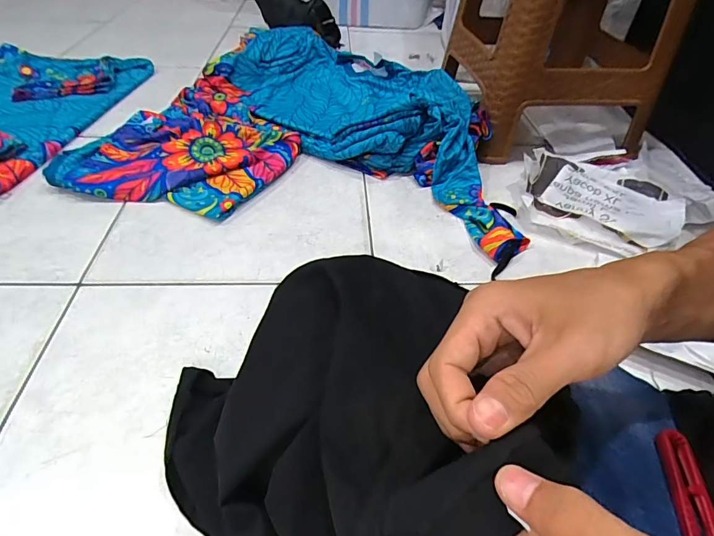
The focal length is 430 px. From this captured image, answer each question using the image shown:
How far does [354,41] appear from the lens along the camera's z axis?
149.8cm

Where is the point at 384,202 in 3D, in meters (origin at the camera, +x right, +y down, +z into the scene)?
(0.046, -0.110, 0.721)

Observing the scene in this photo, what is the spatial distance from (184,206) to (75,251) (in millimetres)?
164

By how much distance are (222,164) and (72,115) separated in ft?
1.279

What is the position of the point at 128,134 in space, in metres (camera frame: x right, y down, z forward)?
(-0.402, -0.236, 0.752)

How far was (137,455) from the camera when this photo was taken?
425 mm

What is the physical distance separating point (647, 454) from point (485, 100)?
0.669m

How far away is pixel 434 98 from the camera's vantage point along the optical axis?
0.782 m

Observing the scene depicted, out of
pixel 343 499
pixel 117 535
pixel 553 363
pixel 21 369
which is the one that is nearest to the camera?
pixel 553 363

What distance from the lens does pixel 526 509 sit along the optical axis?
0.169 m

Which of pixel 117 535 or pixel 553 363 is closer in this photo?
pixel 553 363

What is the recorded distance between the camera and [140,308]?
1.790 feet

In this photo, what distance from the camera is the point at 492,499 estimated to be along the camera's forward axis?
17.9 centimetres

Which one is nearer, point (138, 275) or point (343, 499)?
point (343, 499)

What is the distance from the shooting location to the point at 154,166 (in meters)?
0.720

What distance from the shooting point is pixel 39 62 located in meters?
1.016

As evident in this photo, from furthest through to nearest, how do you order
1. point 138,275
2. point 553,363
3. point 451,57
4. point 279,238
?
1. point 451,57
2. point 279,238
3. point 138,275
4. point 553,363

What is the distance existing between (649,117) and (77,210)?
1.042 m

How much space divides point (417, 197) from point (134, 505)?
579 millimetres

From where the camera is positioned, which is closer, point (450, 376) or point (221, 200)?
point (450, 376)

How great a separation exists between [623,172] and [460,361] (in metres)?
0.766

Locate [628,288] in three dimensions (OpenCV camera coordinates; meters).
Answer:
(0.140, 0.010, 0.220)

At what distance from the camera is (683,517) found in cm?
25.8
